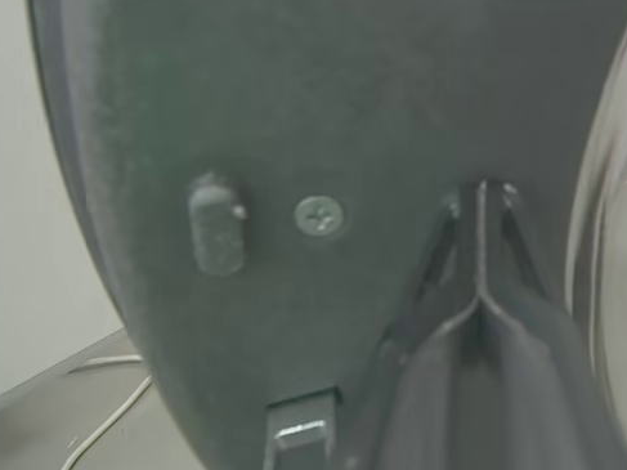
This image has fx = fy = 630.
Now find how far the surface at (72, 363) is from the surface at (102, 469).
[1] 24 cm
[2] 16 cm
[2] 16 cm
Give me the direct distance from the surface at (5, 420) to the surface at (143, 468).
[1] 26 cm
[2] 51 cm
[1] 26 cm
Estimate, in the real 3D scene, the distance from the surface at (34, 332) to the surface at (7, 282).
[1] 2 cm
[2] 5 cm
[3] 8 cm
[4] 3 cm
[3] 8 cm
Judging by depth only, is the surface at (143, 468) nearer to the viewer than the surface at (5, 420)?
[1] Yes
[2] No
[1] Yes
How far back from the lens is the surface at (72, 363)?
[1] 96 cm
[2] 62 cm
[1] 96 cm
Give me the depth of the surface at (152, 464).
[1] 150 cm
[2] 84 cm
[2] 84 cm
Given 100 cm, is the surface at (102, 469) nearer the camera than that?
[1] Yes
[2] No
[1] Yes
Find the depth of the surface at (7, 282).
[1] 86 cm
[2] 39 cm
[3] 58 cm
[1] 86 cm
